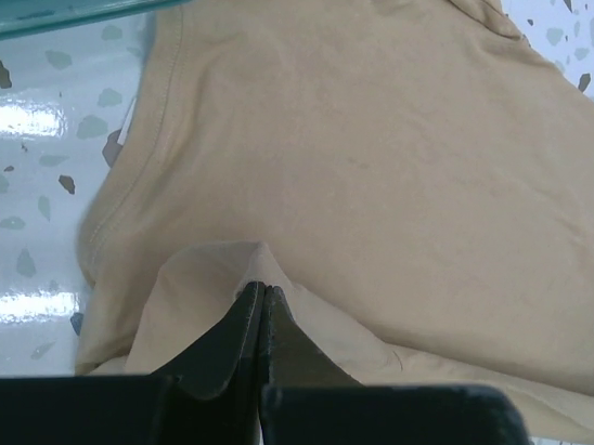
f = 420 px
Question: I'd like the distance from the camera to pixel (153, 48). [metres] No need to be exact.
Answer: Pixel (153, 48) is at a depth of 0.26 m.

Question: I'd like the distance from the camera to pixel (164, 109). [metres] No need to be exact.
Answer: Pixel (164, 109) is at a depth of 0.27 m.

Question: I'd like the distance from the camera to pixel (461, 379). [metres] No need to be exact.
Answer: Pixel (461, 379) is at a depth of 0.40 m.

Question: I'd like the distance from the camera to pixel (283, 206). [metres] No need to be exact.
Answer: Pixel (283, 206) is at a depth of 0.31 m.

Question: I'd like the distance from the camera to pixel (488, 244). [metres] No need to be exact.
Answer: Pixel (488, 244) is at a depth of 0.40 m.

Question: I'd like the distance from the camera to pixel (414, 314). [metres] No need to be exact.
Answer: Pixel (414, 314) is at a depth of 0.38 m.

